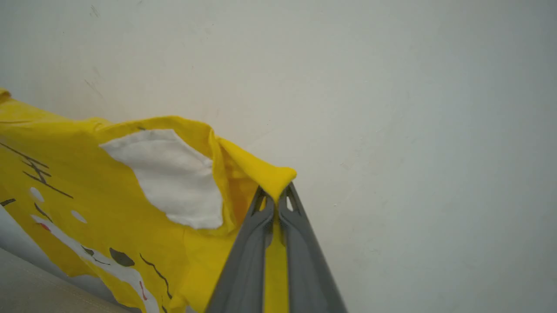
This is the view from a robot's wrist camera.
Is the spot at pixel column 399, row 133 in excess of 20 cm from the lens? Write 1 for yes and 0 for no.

1

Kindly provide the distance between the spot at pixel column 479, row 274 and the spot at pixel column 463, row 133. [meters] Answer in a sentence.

The straight-line distance between the spot at pixel column 479, row 274 and the spot at pixel column 463, row 133 is 0.193 m.

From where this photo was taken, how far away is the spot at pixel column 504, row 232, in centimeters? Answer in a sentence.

The spot at pixel column 504, row 232 sits 25.9 cm from the camera.

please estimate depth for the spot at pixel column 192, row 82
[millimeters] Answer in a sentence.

The spot at pixel column 192, row 82 is at a depth of 293 mm.

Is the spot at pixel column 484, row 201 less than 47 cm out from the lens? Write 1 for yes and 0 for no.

1

